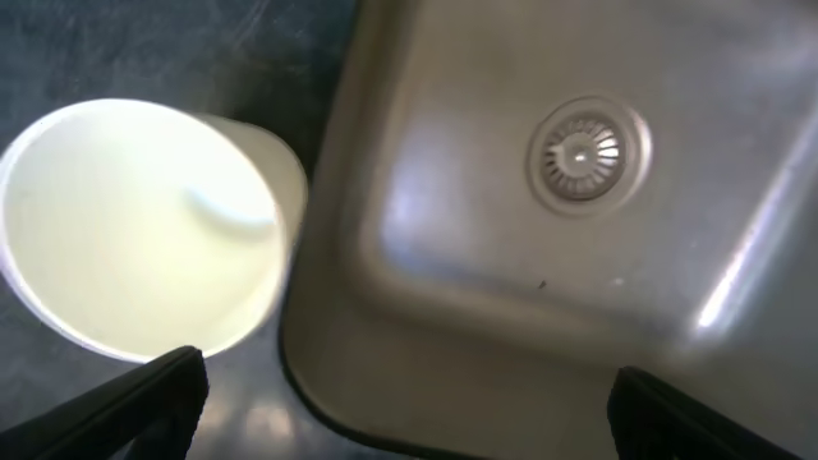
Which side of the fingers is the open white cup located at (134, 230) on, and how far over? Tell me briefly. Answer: 3.6 in left, approximately.
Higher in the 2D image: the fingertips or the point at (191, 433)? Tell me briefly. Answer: In the 2D image, the fingertips appear higher than the point at (191, 433).
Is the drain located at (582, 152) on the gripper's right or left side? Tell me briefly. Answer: right
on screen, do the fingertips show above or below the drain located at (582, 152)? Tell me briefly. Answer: In the photo, the fingertips are below the drain located at (582, 152).
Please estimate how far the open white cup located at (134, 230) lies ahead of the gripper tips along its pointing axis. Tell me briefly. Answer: Estimated 1.8 in.
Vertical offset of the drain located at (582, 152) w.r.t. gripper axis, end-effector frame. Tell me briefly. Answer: Go 0.6 in up.
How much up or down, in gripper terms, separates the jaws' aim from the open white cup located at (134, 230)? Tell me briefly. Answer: It's 0.4 in up.
